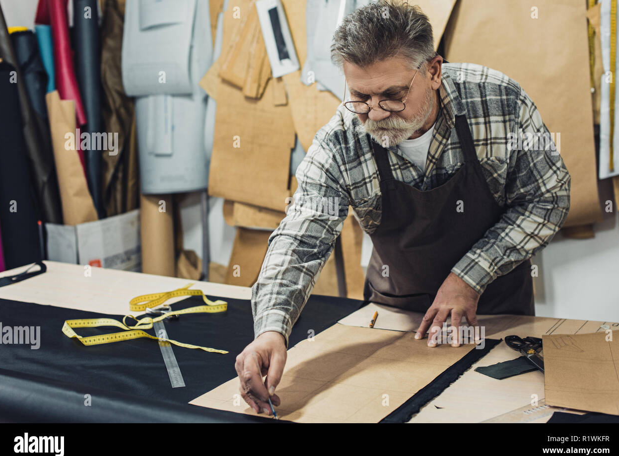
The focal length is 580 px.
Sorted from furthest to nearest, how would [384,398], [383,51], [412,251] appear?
[412,251]
[383,51]
[384,398]

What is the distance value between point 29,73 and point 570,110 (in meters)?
2.37

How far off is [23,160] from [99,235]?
0.52 metres

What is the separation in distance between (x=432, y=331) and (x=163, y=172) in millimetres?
2061

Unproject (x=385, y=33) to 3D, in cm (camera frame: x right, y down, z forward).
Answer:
(16, -42, 123)

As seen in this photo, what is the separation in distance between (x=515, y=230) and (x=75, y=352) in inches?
43.0

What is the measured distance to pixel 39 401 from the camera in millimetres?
1066

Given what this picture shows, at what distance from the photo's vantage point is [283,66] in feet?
8.70

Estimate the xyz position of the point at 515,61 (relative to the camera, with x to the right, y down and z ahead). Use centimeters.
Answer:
(79, -64, 221)

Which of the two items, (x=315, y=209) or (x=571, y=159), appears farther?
(x=571, y=159)

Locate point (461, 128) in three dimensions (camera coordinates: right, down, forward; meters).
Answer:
(0.37, -0.24, 1.41)

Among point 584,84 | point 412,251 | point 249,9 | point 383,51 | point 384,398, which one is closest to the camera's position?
point 384,398

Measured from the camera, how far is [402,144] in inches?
56.4

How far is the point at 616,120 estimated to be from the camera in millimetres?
2106

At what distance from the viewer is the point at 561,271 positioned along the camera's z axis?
2.43 meters

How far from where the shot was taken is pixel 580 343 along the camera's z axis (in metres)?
1.19

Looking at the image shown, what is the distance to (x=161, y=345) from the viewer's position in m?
1.35

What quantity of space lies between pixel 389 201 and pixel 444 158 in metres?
0.17

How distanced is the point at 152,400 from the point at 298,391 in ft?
0.86

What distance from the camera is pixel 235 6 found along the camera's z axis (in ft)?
9.11

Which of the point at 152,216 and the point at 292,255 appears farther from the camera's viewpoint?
the point at 152,216

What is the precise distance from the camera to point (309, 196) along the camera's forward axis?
1385 mm

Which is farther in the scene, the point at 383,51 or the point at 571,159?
the point at 571,159
